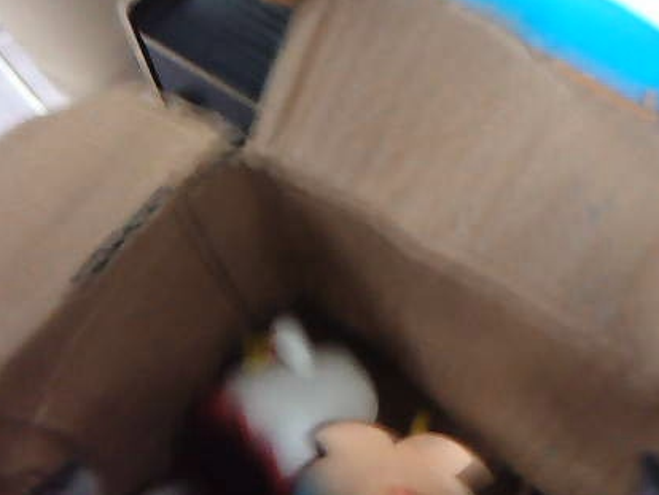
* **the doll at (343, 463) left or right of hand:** left
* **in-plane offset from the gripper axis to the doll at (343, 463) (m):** left 0.022, then down 0.105
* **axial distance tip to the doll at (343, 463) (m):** 0.080
